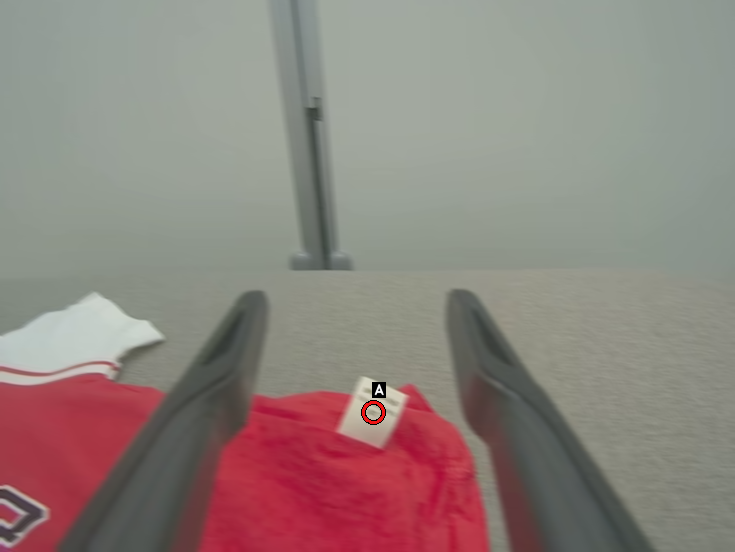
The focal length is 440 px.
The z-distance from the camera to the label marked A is 22 centimetres.
